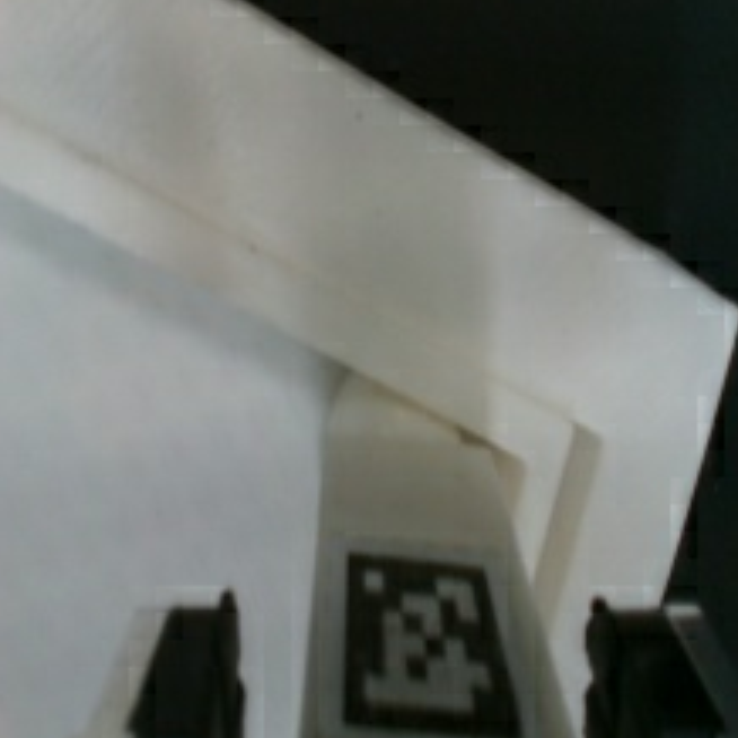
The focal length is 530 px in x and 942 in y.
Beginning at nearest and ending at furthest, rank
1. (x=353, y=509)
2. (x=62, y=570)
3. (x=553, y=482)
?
(x=353, y=509), (x=553, y=482), (x=62, y=570)

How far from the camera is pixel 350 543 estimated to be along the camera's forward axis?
0.070 meters

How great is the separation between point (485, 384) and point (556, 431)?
14 mm

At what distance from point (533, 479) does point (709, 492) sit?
0.208 ft

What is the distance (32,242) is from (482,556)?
0.102 m

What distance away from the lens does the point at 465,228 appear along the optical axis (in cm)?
9.0

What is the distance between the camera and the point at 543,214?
0.090 metres

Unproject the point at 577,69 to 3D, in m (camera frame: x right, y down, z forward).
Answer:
(0.044, -0.036, 0.113)

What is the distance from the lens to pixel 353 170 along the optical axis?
0.088 meters

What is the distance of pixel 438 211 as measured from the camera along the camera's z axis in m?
0.089

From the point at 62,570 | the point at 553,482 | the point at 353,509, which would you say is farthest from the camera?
the point at 62,570

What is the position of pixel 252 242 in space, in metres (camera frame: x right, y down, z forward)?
(-0.020, -0.012, 0.090)

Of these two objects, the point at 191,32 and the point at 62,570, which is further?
the point at 62,570

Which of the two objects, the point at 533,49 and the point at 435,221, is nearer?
the point at 435,221

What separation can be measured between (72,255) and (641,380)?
115mm

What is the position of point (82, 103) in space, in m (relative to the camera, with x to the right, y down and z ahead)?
(-0.045, -0.024, 0.085)

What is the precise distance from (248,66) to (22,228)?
0.063 meters

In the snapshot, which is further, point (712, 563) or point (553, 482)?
point (712, 563)

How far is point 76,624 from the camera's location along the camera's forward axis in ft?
0.434

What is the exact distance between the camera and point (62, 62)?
0.084 m

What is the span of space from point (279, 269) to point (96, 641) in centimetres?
8.2

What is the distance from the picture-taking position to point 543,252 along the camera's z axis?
91 mm

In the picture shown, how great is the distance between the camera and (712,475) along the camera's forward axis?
5.14 inches
